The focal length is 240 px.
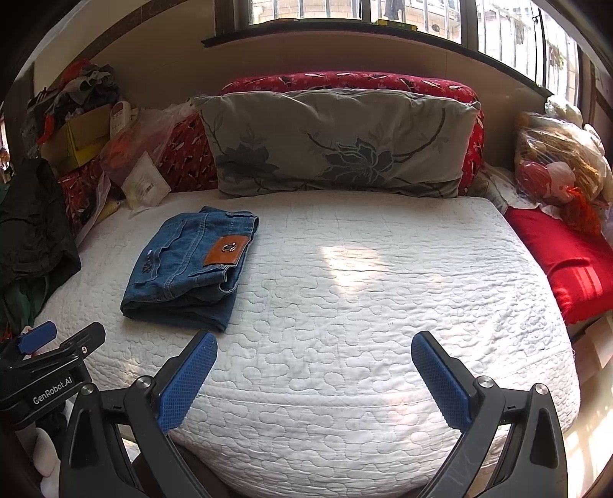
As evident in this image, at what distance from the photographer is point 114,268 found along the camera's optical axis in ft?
1.26

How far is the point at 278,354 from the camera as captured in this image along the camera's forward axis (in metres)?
0.29

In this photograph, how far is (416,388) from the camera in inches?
9.68

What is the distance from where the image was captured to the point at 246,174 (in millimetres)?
549

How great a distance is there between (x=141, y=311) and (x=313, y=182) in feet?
1.55

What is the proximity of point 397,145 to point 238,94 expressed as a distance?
1.271ft

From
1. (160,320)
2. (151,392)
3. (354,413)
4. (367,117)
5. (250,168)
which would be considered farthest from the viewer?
(250,168)

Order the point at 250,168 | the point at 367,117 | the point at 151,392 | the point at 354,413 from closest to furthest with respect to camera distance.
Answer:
the point at 151,392, the point at 354,413, the point at 367,117, the point at 250,168

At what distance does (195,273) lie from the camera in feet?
0.98

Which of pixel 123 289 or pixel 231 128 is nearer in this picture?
pixel 123 289

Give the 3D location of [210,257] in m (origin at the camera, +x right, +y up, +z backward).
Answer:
(-0.162, 0.008, -0.344)

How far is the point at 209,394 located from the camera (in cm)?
24.5

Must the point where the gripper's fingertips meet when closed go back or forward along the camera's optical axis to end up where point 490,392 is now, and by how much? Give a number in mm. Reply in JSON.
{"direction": "back", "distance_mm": 73}

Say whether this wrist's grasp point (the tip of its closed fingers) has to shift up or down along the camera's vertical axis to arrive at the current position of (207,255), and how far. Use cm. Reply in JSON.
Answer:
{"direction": "up", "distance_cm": 4.7}

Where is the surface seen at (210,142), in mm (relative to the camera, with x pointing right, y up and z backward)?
(-262, 305, -495)

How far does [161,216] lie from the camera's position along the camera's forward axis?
1.711ft

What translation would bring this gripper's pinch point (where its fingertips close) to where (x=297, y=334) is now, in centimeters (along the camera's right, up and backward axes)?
(-2.2, -6.2, -18.1)

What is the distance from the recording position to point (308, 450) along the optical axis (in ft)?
0.69

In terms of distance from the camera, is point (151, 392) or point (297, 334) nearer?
point (151, 392)

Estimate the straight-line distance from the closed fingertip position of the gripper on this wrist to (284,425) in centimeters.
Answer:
18.9

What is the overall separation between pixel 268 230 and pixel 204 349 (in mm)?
369

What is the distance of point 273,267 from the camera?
387 mm

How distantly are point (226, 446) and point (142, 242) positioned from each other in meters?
0.47

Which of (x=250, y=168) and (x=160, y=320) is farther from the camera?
(x=250, y=168)

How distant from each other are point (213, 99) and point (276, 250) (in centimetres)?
39.7

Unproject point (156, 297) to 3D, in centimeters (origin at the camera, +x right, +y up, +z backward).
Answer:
(-23.1, -5.1, -28.6)

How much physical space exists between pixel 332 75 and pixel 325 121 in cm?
18.8
